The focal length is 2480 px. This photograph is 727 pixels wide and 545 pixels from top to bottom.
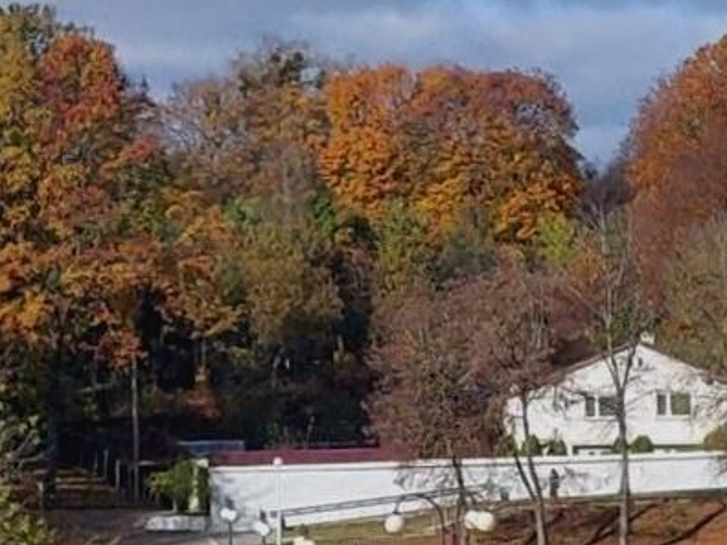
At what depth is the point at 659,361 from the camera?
238 ft

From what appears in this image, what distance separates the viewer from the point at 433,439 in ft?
223

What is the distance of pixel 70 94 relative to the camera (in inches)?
2979

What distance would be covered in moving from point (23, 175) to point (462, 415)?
13839 millimetres

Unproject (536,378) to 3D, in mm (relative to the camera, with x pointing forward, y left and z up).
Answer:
(69865, -4876, -2981)

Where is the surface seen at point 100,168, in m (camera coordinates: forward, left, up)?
(73.03, 7.69, 3.03)

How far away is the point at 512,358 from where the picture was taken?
69.5 meters

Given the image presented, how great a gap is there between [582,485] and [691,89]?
1582 cm

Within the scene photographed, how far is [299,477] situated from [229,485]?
2078 millimetres

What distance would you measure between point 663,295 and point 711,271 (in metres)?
8.39

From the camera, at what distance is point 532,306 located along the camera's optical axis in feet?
232

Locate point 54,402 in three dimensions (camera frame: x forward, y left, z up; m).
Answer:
(75.01, 9.33, -3.92)

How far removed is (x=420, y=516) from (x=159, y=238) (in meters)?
15.4

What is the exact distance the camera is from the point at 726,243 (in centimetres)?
6275

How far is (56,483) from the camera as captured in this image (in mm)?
75943

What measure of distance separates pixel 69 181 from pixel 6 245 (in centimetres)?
250

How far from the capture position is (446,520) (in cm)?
6298

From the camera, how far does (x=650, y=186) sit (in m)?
78.6
